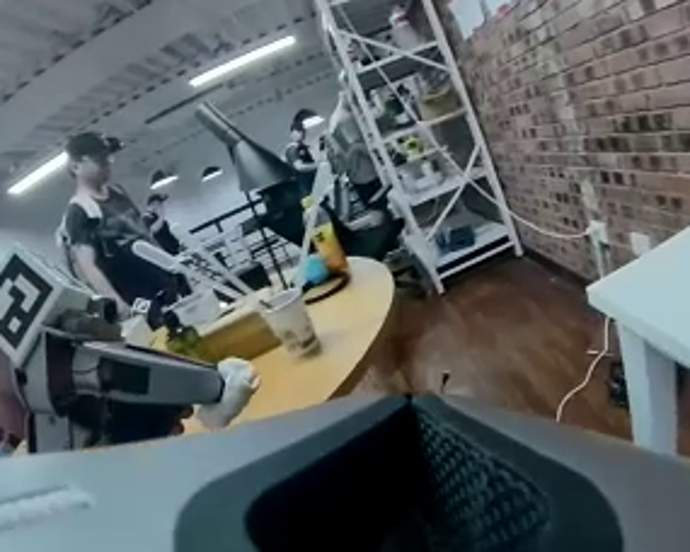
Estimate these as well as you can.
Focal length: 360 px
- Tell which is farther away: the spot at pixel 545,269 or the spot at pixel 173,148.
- The spot at pixel 173,148
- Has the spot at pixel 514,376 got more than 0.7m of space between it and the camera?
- Yep
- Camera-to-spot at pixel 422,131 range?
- 2.04m
